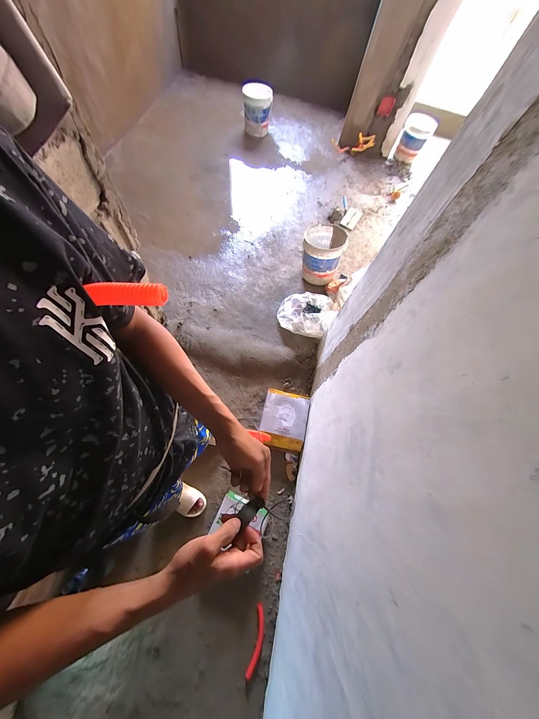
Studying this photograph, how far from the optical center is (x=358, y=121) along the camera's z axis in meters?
2.041

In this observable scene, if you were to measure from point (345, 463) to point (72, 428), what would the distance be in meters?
0.725

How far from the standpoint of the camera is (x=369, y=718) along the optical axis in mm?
432

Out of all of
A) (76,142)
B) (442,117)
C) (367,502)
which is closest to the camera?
(367,502)

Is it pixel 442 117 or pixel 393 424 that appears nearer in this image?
pixel 393 424

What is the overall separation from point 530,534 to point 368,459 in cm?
37.3

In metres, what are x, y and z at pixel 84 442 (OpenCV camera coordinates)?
(-0.200, 0.090, 0.256)

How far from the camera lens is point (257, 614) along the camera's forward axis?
3.472ft

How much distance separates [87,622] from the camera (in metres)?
0.260

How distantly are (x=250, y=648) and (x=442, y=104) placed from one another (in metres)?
3.415

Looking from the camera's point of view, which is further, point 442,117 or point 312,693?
point 442,117

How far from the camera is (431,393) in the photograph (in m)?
0.459

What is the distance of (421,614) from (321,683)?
0.485m

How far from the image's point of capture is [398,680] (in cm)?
37.3

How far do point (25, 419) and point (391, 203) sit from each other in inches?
102.57

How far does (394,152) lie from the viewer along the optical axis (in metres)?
2.012

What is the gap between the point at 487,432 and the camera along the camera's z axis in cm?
32.9

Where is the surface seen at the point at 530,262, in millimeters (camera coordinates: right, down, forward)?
(363, -135, 330)

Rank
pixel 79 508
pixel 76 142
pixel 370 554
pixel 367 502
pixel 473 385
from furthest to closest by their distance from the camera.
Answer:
1. pixel 76 142
2. pixel 367 502
3. pixel 370 554
4. pixel 473 385
5. pixel 79 508

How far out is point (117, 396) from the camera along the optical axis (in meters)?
0.259

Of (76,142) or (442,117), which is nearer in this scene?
(76,142)

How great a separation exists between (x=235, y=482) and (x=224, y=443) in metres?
0.074

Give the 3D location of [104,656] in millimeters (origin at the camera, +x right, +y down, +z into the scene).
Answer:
(-647, 1164, 930)
